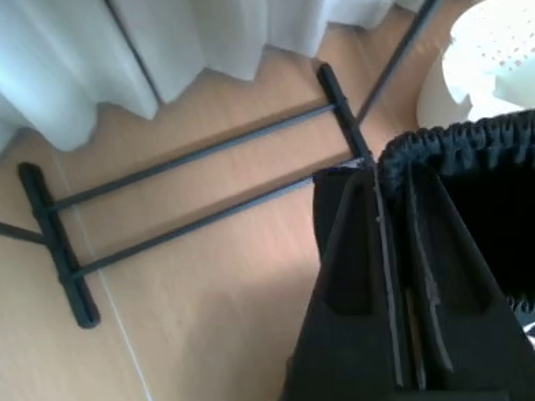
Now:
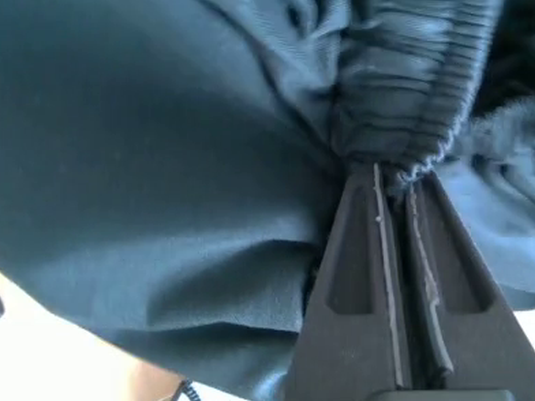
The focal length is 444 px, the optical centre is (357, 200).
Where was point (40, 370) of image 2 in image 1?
[136, 379]
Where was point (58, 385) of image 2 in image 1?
[153, 394]
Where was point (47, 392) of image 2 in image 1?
out of view
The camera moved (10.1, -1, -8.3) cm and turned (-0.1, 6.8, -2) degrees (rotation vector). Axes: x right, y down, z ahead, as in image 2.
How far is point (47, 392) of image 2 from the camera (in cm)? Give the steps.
In image 1: out of view, so can't triangulate
Depth by eye ≈ 98.3 cm
